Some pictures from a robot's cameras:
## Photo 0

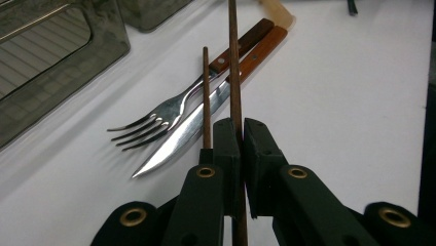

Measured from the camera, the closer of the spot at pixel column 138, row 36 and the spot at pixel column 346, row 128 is the spot at pixel column 346, row 128.
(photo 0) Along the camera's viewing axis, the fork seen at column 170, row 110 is 18 cm out.
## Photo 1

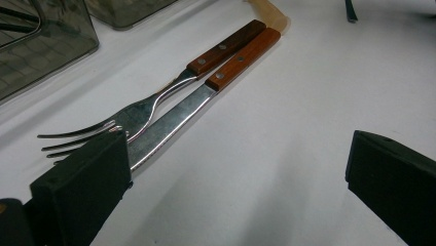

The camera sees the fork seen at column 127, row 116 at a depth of 14 cm.
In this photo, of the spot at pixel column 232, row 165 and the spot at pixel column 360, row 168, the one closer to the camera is the spot at pixel column 360, row 168.
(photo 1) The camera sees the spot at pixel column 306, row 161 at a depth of 14 cm.
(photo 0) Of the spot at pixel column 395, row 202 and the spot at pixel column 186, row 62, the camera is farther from the spot at pixel column 186, row 62.
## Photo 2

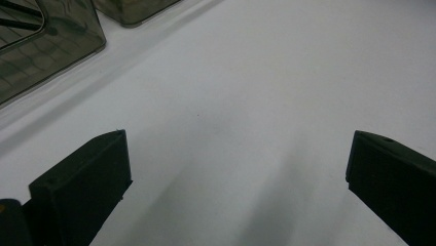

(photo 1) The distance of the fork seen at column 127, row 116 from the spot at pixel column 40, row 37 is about 8 cm.
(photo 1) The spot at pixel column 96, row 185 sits 7 cm from the camera.
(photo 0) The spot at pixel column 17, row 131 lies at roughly 15 cm from the camera.
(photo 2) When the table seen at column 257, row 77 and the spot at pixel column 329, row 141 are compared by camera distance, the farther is the table seen at column 257, row 77.
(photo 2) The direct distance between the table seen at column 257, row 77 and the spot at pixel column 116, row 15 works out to 13 cm.
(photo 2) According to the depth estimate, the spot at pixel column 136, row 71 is 16 cm from the camera.
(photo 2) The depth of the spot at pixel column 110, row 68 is 16 cm.
